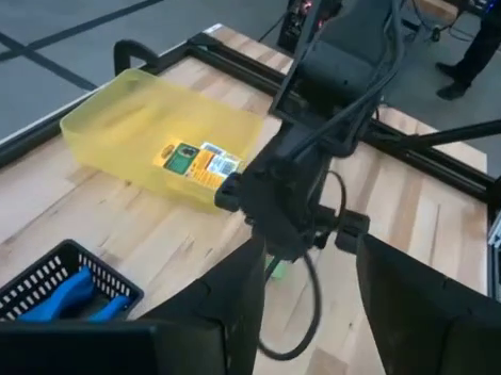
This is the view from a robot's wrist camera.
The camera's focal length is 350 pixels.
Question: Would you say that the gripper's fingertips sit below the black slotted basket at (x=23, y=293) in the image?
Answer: no

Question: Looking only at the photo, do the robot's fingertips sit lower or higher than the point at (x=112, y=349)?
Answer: higher

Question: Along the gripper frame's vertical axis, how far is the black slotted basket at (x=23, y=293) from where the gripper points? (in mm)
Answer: 168 down

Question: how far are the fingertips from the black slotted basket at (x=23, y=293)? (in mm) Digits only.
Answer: 380

